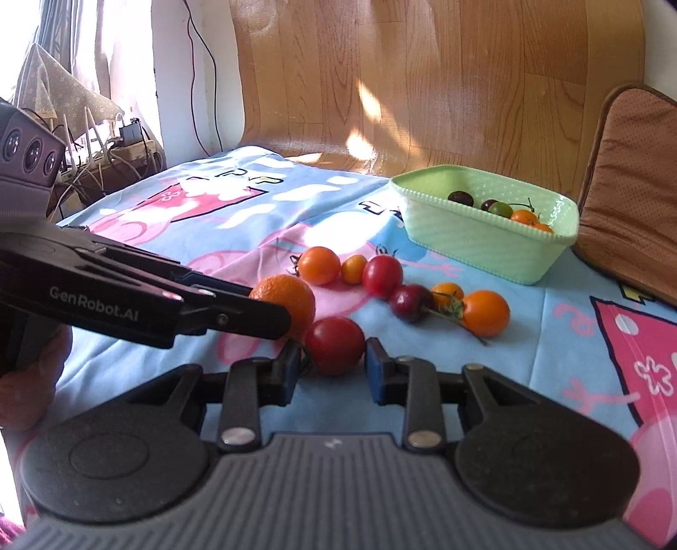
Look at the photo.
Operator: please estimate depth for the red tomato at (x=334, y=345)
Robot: 13.9 cm
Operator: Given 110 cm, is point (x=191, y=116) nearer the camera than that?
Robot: yes
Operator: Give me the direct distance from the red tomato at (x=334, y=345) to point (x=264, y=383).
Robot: 5.0 cm
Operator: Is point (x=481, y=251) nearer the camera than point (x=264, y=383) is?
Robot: no
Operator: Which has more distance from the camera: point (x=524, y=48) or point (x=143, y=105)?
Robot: point (x=143, y=105)
